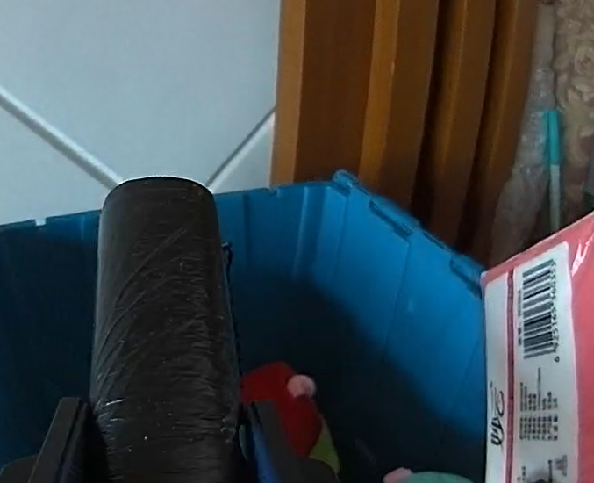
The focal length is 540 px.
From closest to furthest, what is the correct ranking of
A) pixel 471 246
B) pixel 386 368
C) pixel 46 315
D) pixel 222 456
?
1. pixel 222 456
2. pixel 46 315
3. pixel 386 368
4. pixel 471 246

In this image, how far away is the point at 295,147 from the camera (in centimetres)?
65.3

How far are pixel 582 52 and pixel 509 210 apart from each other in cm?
31.5

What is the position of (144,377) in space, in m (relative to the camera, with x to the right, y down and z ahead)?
(-0.029, 0.026, 0.098)

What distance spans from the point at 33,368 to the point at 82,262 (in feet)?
0.370

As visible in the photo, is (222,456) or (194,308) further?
(194,308)

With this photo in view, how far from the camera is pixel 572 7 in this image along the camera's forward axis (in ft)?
2.414

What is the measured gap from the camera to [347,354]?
1.852 feet

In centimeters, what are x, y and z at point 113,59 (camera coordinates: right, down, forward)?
(-21.0, -22.1, 59.1)

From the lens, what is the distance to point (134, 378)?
0.319ft

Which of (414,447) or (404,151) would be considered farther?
(404,151)

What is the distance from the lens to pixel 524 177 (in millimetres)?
840

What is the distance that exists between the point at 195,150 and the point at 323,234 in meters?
0.256

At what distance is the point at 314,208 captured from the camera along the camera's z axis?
1.699 ft

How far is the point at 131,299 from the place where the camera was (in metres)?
0.115

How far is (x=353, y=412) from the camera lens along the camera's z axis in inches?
22.22

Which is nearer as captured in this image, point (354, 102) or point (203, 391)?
point (203, 391)

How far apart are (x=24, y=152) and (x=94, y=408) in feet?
1.897

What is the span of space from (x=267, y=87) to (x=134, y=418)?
26.14 inches

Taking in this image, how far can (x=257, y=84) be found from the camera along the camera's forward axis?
0.702 meters

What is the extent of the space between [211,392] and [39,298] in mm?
384

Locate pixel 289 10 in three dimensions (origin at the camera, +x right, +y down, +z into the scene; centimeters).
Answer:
(0.3, -26.9, 59.2)

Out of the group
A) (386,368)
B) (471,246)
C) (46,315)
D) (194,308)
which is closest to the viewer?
(194,308)
